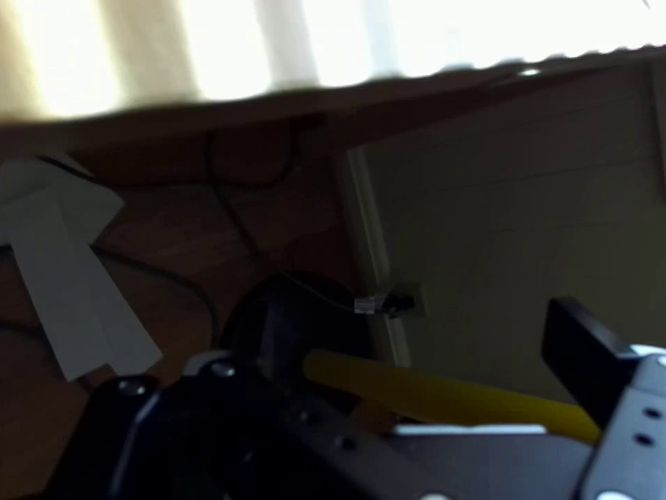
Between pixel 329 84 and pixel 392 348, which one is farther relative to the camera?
pixel 392 348

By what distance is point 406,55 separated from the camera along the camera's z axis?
0.127 metres

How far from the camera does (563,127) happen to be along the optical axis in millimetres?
813

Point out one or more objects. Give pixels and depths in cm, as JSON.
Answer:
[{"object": "yellow post", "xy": [424, 393], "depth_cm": 78.1}]

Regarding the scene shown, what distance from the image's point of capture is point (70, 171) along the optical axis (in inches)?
28.40

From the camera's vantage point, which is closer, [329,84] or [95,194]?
[329,84]

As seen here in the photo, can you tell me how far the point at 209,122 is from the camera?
0.106 meters

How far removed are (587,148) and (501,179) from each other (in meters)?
0.150

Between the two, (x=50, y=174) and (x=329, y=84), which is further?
(x=50, y=174)

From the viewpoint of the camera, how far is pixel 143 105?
0.084 m

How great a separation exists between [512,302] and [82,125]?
37.84 inches

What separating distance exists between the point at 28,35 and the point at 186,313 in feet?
2.602

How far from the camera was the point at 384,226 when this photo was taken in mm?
1134

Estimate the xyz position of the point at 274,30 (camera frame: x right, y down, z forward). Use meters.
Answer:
(-0.012, -0.044, 0.102)

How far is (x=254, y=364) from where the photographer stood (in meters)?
0.123

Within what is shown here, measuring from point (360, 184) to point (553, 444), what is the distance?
1.008 meters

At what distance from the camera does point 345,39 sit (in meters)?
0.114

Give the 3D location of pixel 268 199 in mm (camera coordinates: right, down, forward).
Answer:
(-120, -94, 947)
